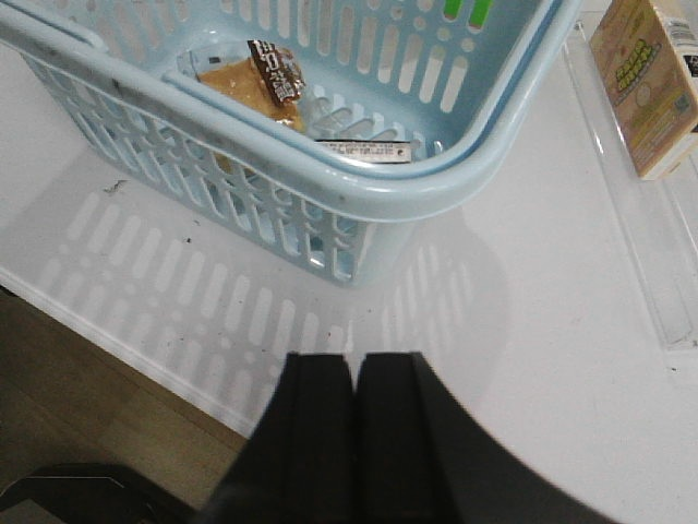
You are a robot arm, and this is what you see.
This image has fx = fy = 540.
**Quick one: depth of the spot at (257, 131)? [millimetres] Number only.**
219

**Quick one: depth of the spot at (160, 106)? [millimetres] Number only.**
227

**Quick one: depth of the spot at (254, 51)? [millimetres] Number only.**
388

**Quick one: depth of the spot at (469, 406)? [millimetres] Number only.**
360

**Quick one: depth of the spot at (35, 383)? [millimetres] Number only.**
1193

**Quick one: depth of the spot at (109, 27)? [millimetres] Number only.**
393

